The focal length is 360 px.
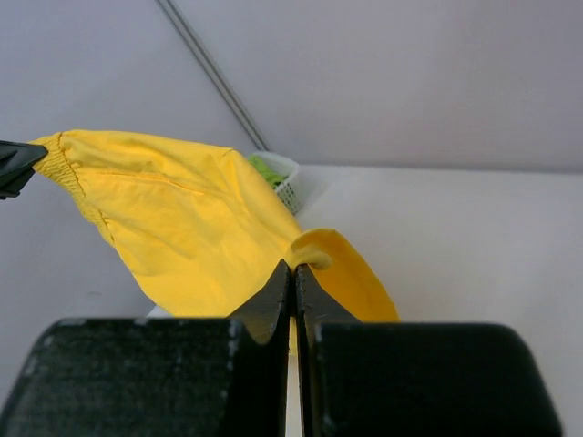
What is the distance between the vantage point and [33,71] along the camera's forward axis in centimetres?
68.8

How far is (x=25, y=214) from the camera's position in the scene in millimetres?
714

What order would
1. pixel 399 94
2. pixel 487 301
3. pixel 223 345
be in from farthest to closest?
pixel 399 94 > pixel 487 301 > pixel 223 345

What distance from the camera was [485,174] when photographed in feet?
2.120

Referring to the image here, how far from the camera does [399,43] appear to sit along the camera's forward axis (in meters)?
0.587

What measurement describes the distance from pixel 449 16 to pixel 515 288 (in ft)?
1.282

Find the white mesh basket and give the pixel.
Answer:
[293, 187]

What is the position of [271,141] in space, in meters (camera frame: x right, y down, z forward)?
(-0.076, -0.203, 1.048)

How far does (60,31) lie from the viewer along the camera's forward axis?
0.707m

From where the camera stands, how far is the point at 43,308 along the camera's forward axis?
761 millimetres

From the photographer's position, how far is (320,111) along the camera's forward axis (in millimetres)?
828

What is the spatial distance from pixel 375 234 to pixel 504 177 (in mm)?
242

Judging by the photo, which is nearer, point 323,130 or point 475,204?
point 475,204

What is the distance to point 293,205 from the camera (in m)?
0.850

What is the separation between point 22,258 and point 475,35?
0.919m

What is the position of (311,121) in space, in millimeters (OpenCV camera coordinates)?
(32, -218, 872)

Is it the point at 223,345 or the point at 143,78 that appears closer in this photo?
the point at 223,345

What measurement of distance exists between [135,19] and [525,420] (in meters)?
0.964
